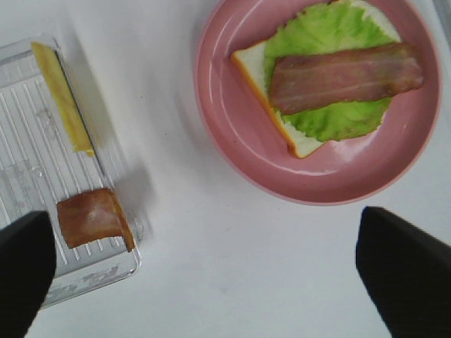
> Across and up/down, how far is the lettuce leaf from where the TCP is pointing?
Right by 4.1 in, then up by 1.7 in.
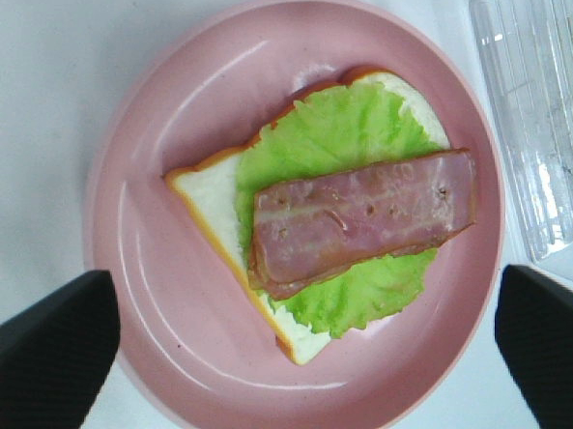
> Across and up/down, how far is the lettuce leaf @ 342,128 from where the TCP is pointing?
Right by 0.7 in, then up by 0.6 in.
